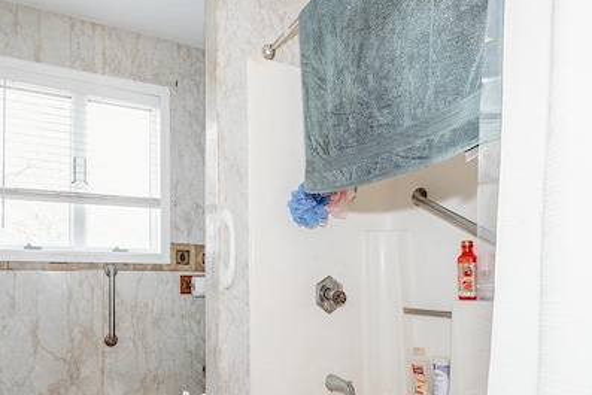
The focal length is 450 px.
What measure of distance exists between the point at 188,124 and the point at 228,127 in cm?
129

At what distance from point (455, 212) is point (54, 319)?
2.10 metres

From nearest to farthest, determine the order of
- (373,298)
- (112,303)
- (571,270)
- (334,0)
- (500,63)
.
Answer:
(571,270) < (500,63) < (334,0) < (373,298) < (112,303)

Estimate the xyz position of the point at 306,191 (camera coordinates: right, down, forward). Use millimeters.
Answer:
(32, -21, 1711)

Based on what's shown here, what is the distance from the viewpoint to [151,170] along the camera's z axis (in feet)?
9.21

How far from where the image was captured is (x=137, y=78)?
2.79m

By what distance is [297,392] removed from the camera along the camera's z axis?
169cm

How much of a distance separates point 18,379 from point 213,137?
5.63 ft

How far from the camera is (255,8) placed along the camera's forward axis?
1.86 meters

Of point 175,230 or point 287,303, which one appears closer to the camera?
point 287,303

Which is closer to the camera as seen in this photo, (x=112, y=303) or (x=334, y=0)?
(x=334, y=0)

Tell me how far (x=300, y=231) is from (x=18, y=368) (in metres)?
1.72

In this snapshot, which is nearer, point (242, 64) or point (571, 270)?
point (571, 270)

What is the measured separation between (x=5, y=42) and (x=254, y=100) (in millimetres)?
1674

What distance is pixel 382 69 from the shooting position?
4.31ft

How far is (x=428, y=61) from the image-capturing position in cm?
114

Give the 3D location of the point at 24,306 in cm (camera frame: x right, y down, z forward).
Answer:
(-147, 59, 225)

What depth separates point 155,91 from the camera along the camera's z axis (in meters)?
2.83

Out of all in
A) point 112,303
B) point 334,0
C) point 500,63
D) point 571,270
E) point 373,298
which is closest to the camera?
point 571,270

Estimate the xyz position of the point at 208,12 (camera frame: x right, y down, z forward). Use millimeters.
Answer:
(-372, -766, 1848)

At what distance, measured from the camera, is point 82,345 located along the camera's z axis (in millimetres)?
2371

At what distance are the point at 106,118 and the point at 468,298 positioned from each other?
2.25 meters

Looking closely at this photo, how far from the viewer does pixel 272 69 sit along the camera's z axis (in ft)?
6.01
